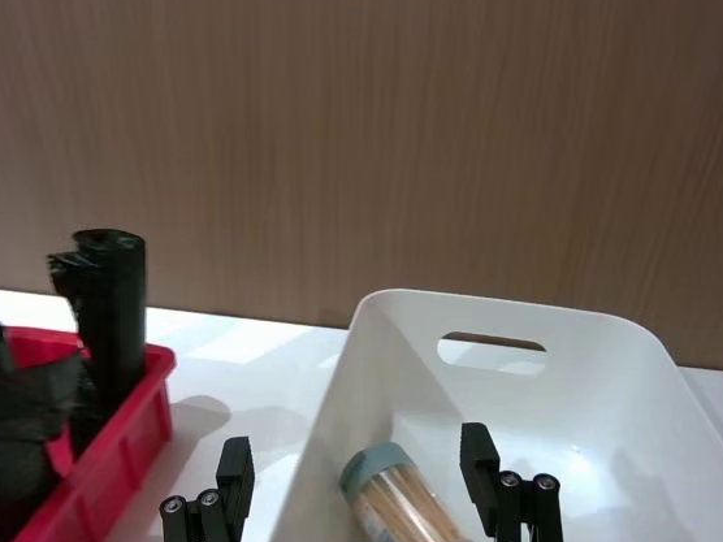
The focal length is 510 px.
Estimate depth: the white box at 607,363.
Approx. 35 cm.

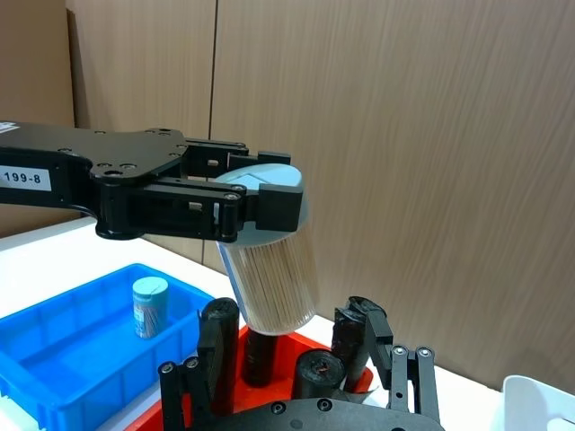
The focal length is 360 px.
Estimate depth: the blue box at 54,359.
Approx. 46 cm.

